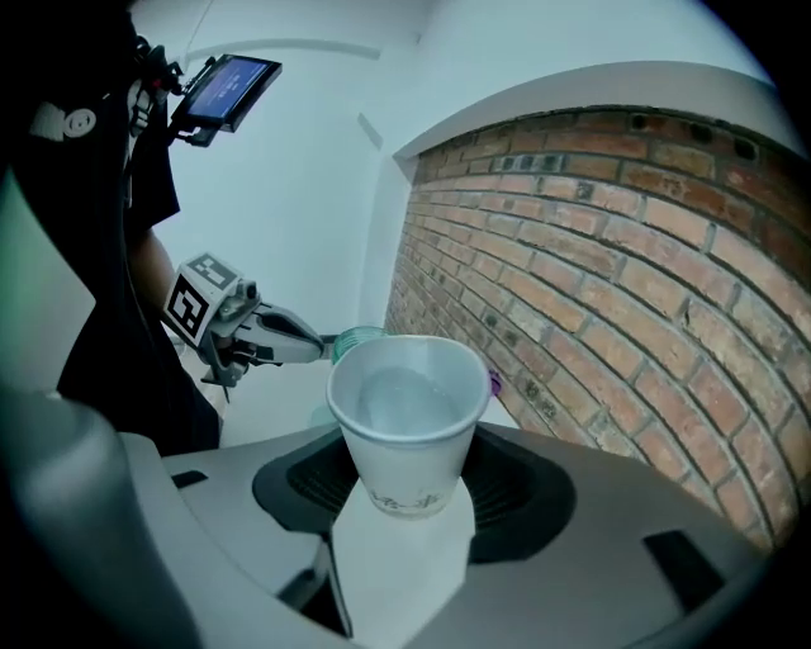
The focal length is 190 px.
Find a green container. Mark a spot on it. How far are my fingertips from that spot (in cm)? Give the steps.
Where the fingertips would meet: at (397, 418), depth ~ 10.7 cm
Green container: at (352, 336), depth ~ 15.8 cm
Ahead = object depth - fingertip depth = 15.8 - 10.7 = 5.1 cm
Right of the fingertips ~ -4.1 cm
Down from the fingertips ~ -4.6 cm
Total distance = sqrt(ahead**2 + right**2 + down**2) = sqrt(5.1**2 + (-4.1)**2 + (-4.6)**2) = 8.0 cm
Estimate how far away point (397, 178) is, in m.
0.925
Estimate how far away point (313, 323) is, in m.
1.435
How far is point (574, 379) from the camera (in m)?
0.281
